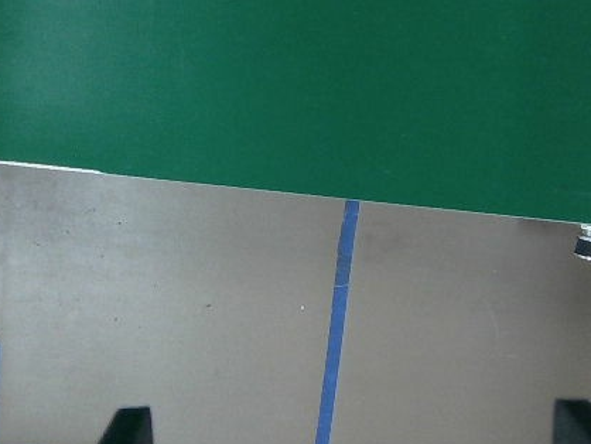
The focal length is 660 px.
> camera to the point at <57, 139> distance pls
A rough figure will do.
about 15 inches
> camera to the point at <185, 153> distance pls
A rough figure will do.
about 15 inches
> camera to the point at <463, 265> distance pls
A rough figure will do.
about 18 inches
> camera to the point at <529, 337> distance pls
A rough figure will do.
about 19 inches
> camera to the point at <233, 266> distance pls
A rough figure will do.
about 18 inches
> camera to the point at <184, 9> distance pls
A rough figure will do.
about 14 inches
